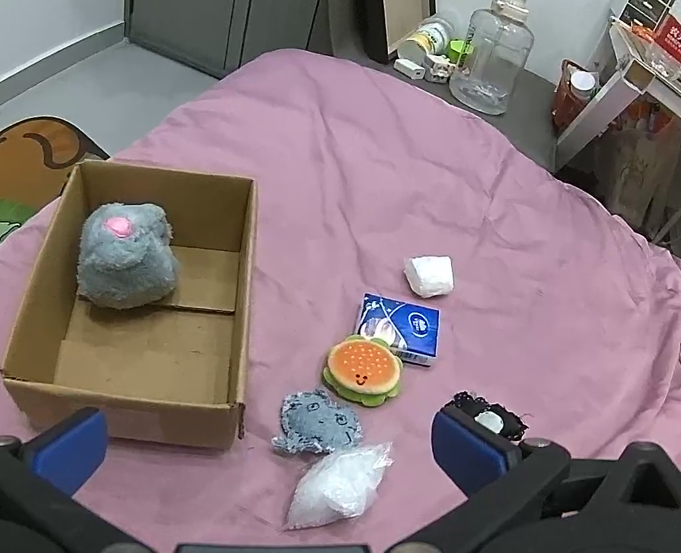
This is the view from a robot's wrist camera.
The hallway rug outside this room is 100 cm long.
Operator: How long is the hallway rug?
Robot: The hallway rug is 100 cm long.
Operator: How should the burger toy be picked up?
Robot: Grip it gently by its opposite sides so the soft toy isn't crushed.
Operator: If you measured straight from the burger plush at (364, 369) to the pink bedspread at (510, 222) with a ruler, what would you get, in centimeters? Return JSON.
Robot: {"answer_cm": 31.5}
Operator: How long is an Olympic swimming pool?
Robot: 50 metres
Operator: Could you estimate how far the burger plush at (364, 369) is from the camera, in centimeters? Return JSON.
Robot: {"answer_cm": 38.9}
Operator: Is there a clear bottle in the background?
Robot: Yes, near the top.
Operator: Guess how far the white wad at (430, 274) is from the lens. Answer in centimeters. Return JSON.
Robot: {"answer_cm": 47.7}
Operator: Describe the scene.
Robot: A pink cloth is spread over a surface, with an open carton holding a fluffy toy on the left and several small items scattered to its right. Dark gripper parts with blue pads show along the bottom edge. Behind the cloth are a clear plastic bottle, other containers and part of a white shelf.
